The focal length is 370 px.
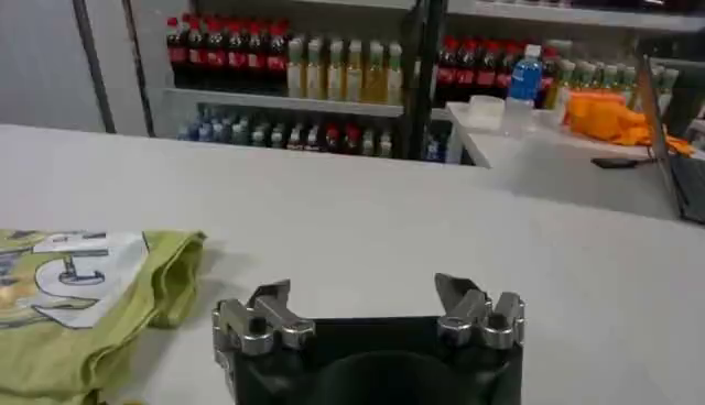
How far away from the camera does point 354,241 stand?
440 millimetres

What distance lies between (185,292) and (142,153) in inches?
16.38

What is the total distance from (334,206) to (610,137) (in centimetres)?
78.8

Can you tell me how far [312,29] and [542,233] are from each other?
138.3cm

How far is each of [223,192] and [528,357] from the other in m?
0.431

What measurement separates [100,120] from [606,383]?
2.433 m

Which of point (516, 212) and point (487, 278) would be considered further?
point (516, 212)

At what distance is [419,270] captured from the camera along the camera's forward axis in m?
0.398

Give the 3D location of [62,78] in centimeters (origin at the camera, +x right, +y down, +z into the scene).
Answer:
(-155.2, -68.9, 190.1)

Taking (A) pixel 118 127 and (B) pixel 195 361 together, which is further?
(A) pixel 118 127

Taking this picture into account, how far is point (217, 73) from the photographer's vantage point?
1338 millimetres

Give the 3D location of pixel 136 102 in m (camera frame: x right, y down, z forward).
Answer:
(-1.193, -0.576, 1.954)

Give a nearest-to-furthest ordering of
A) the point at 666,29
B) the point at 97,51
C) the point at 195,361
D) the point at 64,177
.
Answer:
the point at 195,361, the point at 64,177, the point at 666,29, the point at 97,51

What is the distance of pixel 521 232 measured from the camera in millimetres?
484

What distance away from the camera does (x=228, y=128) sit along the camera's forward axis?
142.8cm

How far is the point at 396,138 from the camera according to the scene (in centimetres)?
145.4

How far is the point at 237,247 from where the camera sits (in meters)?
0.412

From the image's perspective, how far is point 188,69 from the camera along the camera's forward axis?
133.6cm

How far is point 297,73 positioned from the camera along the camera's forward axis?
131.5 centimetres

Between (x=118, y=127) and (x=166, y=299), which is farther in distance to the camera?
(x=118, y=127)

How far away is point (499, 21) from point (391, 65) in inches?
20.38

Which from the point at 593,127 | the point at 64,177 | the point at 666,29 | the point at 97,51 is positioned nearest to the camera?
the point at 64,177

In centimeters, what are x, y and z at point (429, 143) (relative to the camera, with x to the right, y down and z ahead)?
(28.6, -26.1, 144.7)
